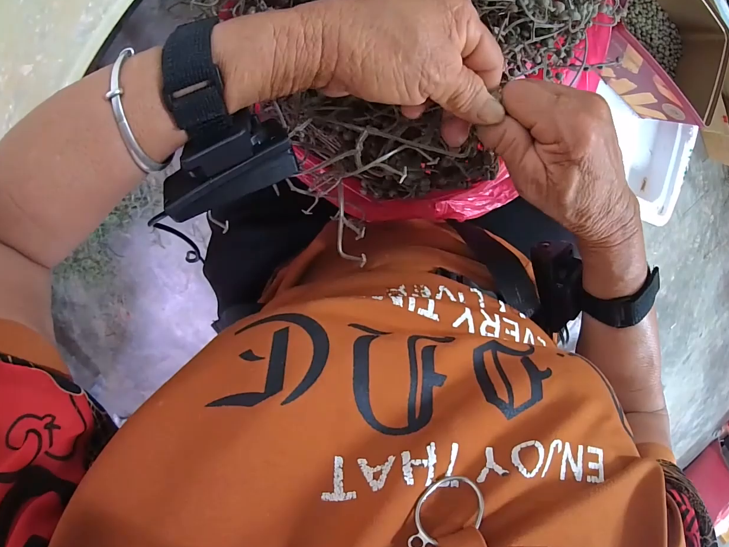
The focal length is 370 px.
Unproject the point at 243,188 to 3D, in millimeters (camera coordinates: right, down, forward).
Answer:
(-60, -43, 171)

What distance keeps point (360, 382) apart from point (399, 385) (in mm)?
18

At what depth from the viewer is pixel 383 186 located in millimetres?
277

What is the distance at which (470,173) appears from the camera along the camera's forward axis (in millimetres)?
251

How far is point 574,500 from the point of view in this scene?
110 millimetres

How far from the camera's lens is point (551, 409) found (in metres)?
0.15

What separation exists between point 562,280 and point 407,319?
0.423 feet

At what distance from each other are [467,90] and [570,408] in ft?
0.54

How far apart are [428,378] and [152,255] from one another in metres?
0.96

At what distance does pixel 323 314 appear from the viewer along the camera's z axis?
170 mm

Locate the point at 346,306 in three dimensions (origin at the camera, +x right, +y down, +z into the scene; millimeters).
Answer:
(-9, 16, 179)

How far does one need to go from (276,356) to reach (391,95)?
0.410ft

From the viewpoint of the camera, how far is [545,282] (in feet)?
0.83

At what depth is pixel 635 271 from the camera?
18.8cm

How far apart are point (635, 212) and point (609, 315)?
7.5cm

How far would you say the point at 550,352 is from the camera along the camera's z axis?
7.14 inches

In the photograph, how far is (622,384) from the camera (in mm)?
211

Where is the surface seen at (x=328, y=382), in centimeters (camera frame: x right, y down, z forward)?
(-1.5, 4.3, 14.0)
